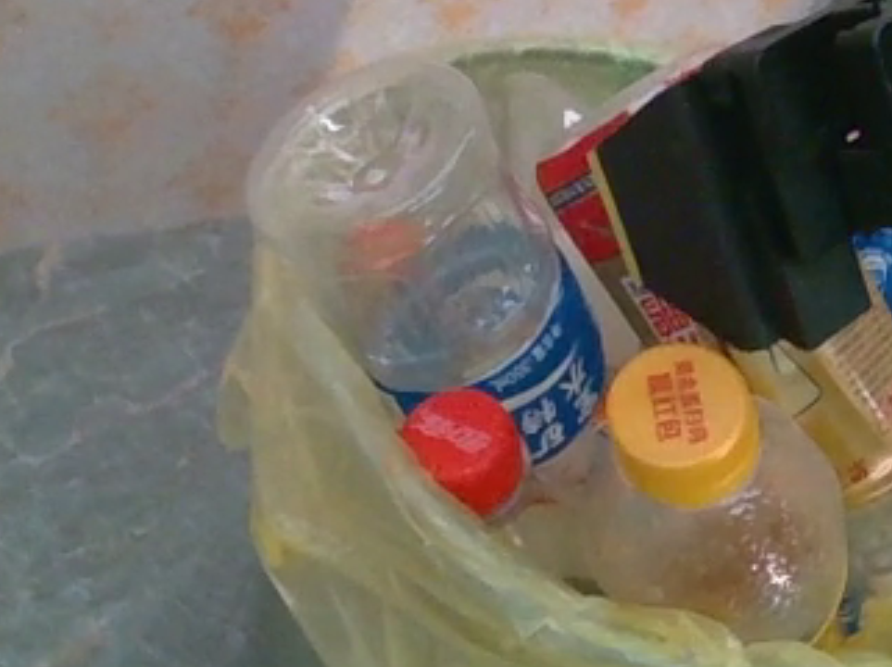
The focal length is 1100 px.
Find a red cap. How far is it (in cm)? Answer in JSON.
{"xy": [465, 451], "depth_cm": 26.7}
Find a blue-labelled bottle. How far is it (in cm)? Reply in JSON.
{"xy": [465, 309], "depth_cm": 28.7}
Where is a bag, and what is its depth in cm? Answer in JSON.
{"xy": [437, 640], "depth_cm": 27.2}
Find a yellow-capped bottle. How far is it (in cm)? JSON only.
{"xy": [687, 471], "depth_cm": 21.7}
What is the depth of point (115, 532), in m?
0.527
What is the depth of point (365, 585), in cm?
27.3
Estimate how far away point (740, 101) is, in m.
0.210
